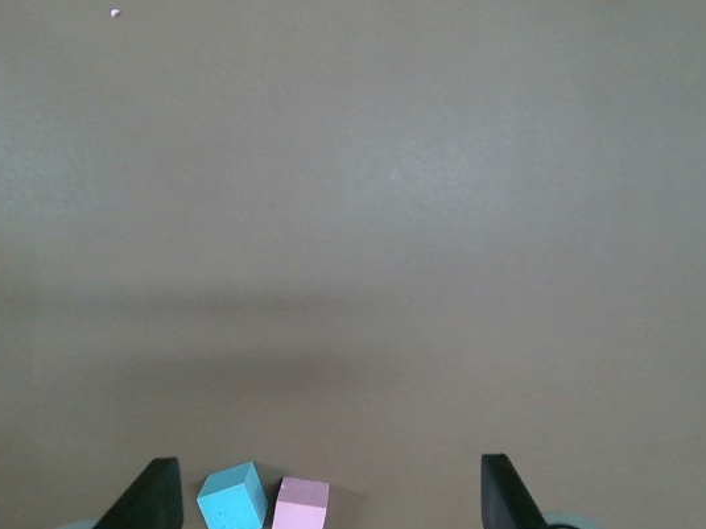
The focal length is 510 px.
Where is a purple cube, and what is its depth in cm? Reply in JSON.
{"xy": [302, 499], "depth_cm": 60.3}
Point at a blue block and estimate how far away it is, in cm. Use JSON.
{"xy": [232, 497], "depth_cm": 58.7}
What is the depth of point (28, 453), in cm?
63.8
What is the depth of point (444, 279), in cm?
62.1
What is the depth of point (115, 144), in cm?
59.7
